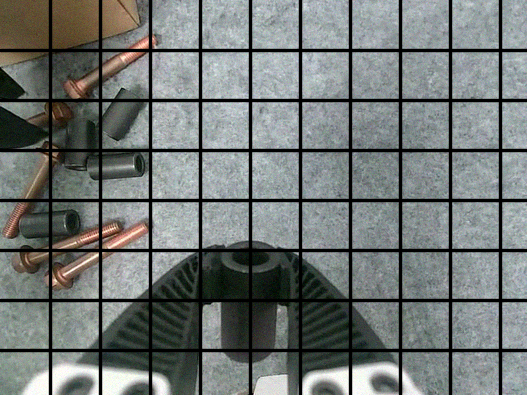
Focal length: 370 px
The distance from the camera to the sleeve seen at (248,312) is 12 cm.
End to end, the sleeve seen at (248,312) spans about 4 cm.
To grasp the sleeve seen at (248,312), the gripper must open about 2 cm.
